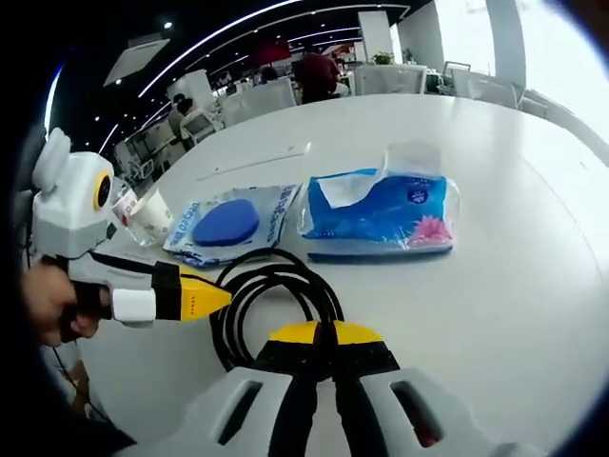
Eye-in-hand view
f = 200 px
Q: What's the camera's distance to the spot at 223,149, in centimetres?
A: 57.4 cm, roughly.
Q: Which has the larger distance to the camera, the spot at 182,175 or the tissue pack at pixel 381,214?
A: I'd go with the spot at 182,175.
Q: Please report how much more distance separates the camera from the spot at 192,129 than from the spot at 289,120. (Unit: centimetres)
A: Roughly 159.9 cm.
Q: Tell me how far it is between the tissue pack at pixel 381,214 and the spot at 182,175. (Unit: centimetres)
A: Best guess: 64.2 cm.
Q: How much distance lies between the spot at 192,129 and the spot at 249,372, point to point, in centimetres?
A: My estimate is 321.4 cm.
